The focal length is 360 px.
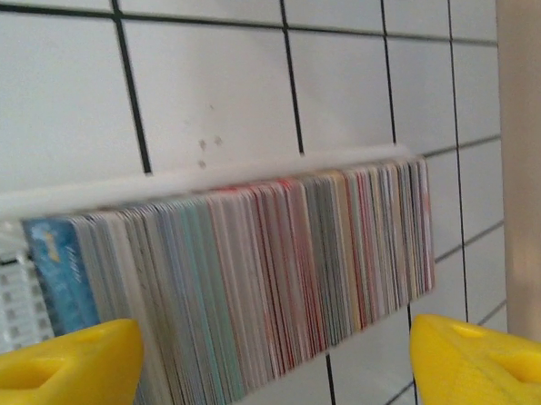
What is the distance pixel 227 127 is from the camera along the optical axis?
19.8cm

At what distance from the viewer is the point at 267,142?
0.704ft

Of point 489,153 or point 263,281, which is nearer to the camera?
point 263,281

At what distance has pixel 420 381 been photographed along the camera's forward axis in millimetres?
86

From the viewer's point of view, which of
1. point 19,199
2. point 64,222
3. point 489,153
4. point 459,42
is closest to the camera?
point 64,222

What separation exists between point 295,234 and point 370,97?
0.520 ft

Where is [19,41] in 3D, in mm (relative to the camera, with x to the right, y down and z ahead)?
(-100, -64, 140)

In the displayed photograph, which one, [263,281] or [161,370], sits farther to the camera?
[263,281]

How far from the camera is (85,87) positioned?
0.155m

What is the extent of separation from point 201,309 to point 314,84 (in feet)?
0.540

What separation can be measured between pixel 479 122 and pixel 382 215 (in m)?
0.257

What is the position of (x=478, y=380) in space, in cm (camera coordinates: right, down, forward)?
(3.7, 3.1, 6.3)

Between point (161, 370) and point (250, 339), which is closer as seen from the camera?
point (161, 370)

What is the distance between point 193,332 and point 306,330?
57 mm

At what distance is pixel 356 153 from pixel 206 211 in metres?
0.162

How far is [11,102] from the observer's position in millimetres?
139

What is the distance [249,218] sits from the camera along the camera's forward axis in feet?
0.465

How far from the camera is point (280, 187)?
0.151 m

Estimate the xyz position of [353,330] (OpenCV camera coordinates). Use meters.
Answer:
(0.042, 0.065, 0.183)

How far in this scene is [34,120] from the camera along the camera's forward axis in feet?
0.473

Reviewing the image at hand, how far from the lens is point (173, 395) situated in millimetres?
125

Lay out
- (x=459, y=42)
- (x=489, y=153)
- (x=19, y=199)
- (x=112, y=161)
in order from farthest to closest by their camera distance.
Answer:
(x=489, y=153) → (x=459, y=42) → (x=112, y=161) → (x=19, y=199)

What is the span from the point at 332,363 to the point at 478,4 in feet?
1.214
